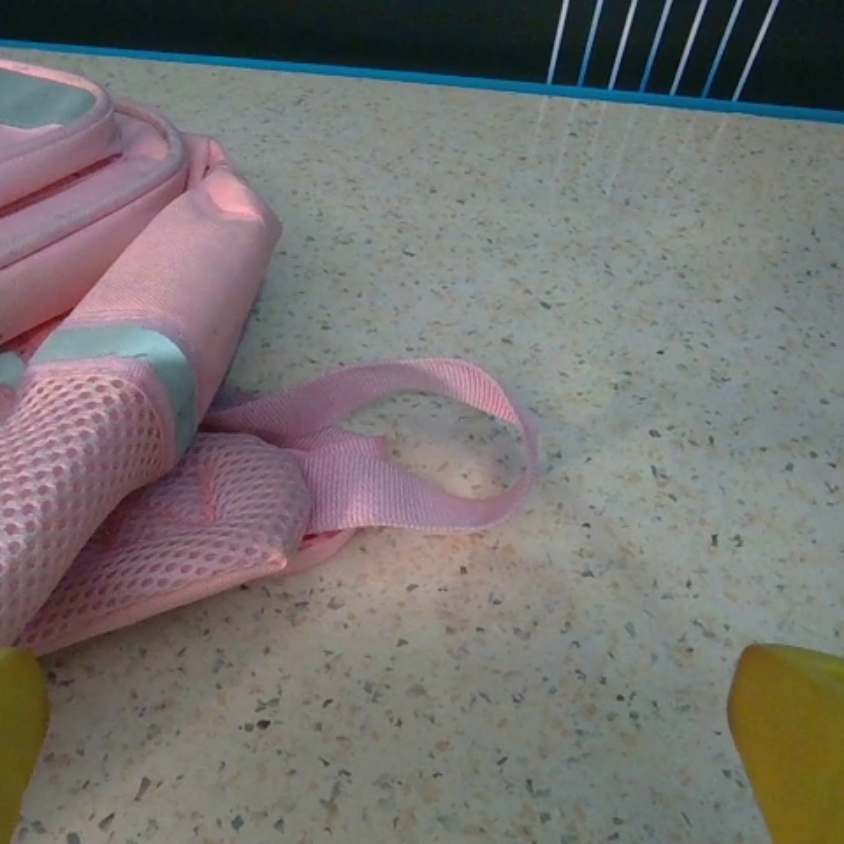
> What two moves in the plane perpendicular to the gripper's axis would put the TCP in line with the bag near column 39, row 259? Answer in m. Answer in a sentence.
To line the gripper up with the bag near column 39, row 259 in its own frame, it should move 0.086 metres left and 0.035 metres up.
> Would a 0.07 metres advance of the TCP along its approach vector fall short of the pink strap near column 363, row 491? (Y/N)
Y.
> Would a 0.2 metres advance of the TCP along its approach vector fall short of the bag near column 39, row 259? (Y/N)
N.
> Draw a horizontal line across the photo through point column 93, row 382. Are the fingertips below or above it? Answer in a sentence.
In the photo, the fingertips are below point column 93, row 382.
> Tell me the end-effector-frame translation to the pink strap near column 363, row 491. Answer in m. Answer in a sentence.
The hand-frame displacement from the fingertips to the pink strap near column 363, row 491 is 0.005 metres left, 0.025 metres down and 0.091 metres forward.
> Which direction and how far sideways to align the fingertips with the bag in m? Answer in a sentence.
The off-center distance of the bag from the gripper centerline is 0.086 metres left.
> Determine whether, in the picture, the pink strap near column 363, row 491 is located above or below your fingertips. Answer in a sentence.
In the picture, the pink strap near column 363, row 491 is above the fingertips.
